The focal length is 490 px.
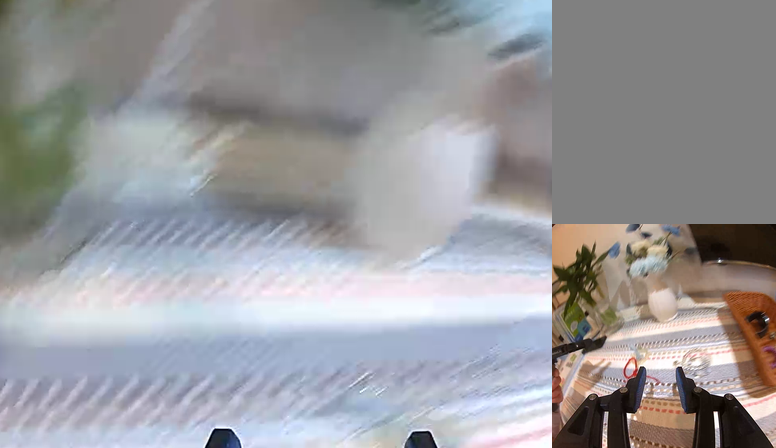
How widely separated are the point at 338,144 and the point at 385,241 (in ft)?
0.330

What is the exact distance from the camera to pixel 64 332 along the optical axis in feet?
0.817

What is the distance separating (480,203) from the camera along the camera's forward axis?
0.418m

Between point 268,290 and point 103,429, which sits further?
point 268,290

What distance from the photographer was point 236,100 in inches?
15.48

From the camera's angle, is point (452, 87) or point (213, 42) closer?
point (452, 87)

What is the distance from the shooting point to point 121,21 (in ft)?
1.094

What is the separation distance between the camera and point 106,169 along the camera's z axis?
353 millimetres

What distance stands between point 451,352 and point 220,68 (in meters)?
0.269

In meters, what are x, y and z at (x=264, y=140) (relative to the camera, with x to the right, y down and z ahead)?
(-0.009, -0.065, 0.379)

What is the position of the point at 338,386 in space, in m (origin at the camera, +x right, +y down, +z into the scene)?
(0.033, 0.087, 0.253)

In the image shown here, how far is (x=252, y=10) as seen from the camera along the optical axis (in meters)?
0.347

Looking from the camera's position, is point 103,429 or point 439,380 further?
point 439,380

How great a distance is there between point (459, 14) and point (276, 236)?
19.1 cm

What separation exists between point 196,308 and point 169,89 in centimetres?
18.8

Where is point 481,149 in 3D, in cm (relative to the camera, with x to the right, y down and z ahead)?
(12.6, -5.0, 28.9)

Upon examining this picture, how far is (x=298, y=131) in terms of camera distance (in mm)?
391

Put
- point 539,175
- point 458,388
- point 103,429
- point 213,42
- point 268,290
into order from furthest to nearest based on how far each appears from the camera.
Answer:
1. point 539,175
2. point 213,42
3. point 268,290
4. point 458,388
5. point 103,429

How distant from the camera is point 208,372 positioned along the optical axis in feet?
0.808

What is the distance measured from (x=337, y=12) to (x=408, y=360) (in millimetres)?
262

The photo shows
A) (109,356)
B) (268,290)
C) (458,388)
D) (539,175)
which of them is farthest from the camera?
(539,175)

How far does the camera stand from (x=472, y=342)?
0.297 meters

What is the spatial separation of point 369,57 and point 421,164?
0.139 meters
